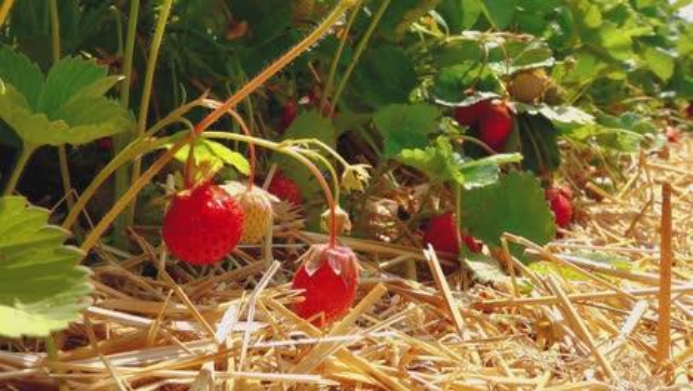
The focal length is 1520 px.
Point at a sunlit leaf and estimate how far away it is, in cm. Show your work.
Pixel: (508, 211)
Edges: (461, 206), (553, 215)
Span in the image = sqrt((553 - 461)**2 + (215 - 206)**2) = 92 px
Real span ~ 5.2 cm
Distance from the camera = focal length * real span / span in the image = 1520 * 5.2 / 92 = 85.9 cm
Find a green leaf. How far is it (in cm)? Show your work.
Pixel: (455, 165)
Edges: (396, 157), (519, 160)
Span in the image = sqrt((519 - 396)**2 + (160 - 157)**2) = 123 px
Real span ~ 6.7 cm
Distance from the camera = focal length * real span / span in the image = 1520 * 6.7 / 123 = 82.8 cm
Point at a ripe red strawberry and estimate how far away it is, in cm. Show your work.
Pixel: (203, 224)
Edges: (173, 254), (230, 196)
Span in the image = sqrt((230 - 173)**2 + (254 - 196)**2) = 81 px
Real span ~ 3.5 cm
Distance from the camera = focal length * real span / span in the image = 1520 * 3.5 / 81 = 65.7 cm
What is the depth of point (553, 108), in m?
0.976
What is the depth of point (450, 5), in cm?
100.6
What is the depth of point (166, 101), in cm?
84.0
